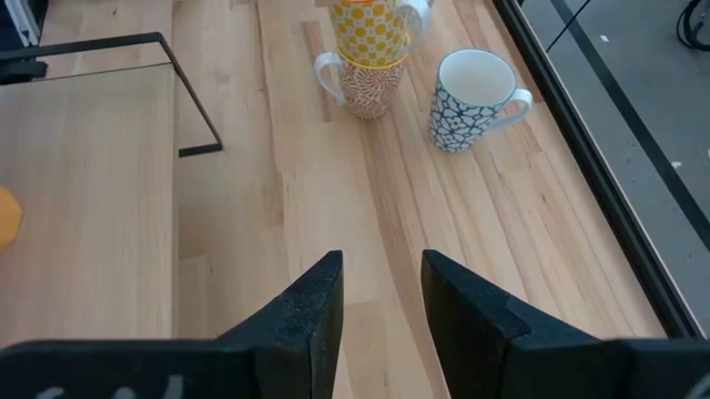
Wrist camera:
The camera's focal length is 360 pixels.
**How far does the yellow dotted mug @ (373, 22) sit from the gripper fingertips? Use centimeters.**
approx. 31.0 centimeters

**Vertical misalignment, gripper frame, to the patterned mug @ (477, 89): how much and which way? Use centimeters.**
up 3.3 centimeters

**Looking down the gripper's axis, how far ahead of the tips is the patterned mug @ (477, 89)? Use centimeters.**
approx. 33.7 centimeters

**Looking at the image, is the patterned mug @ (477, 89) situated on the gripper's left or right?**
right

